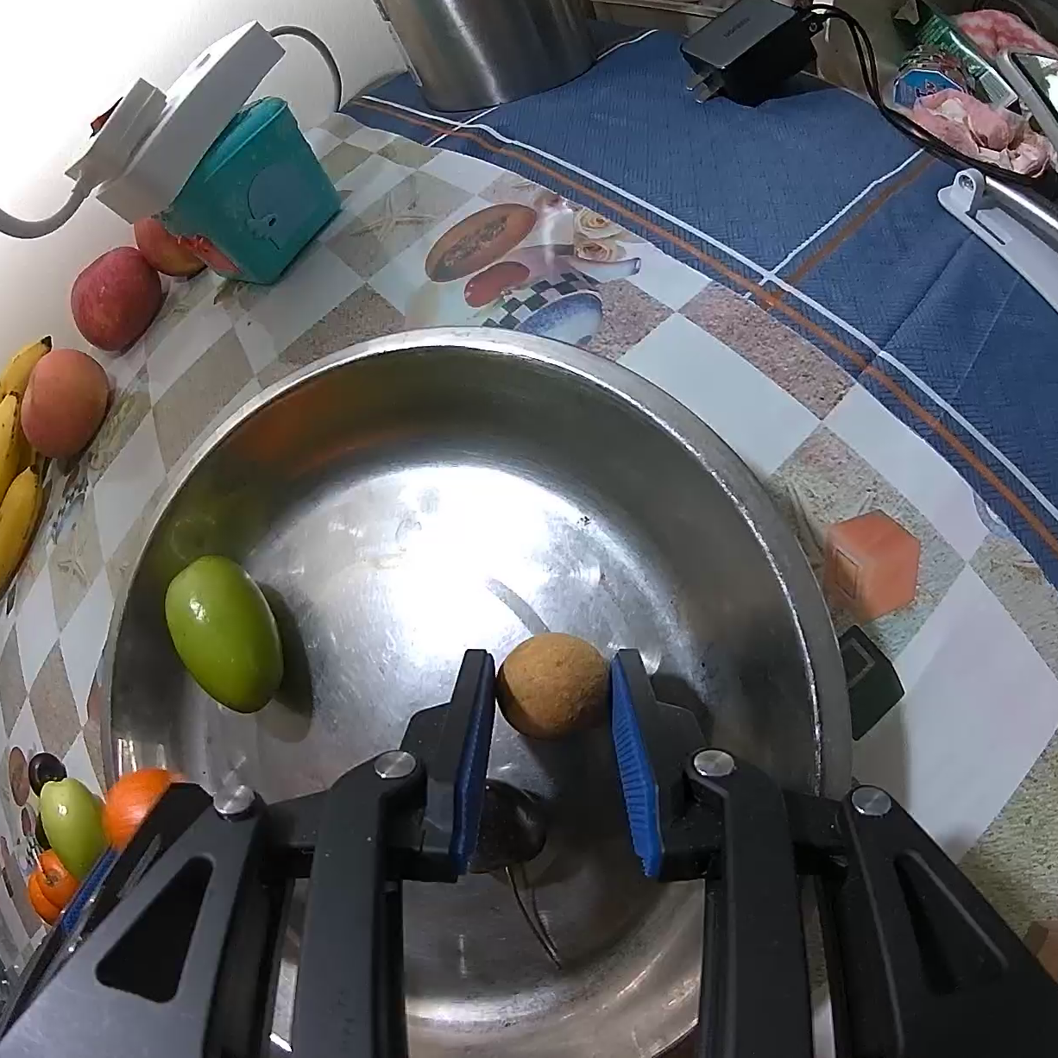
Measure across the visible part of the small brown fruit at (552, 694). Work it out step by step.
Real size ≈ 2.4 cm
Opposite edges: (552, 633), (552, 738)
Size in pixels = 738 − 633 = 105 px
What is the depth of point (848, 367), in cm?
14.2
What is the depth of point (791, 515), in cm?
13.4
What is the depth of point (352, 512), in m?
0.169
